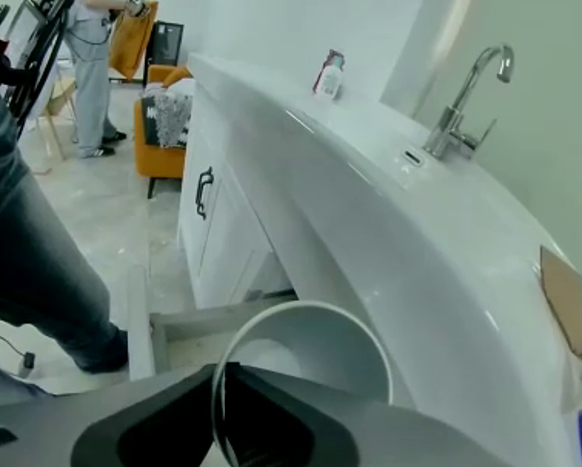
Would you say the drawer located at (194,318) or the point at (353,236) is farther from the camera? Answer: The farther one is the drawer located at (194,318).
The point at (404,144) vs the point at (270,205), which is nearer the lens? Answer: Going with the point at (270,205).
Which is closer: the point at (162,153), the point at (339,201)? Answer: Going with the point at (339,201).
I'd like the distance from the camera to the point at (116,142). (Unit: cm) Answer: It's roughly 135.1 cm from the lens.
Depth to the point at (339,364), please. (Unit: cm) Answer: 12.6 cm or so.
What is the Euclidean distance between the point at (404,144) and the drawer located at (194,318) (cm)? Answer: About 55.5 cm.
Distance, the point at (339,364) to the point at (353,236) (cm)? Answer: 7.4 cm or so.
